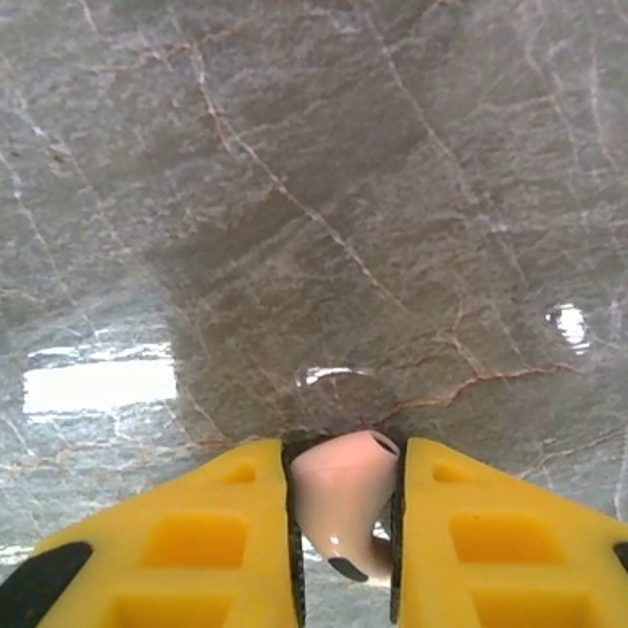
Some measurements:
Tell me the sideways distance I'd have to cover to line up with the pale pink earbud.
0.1 centimeters left.
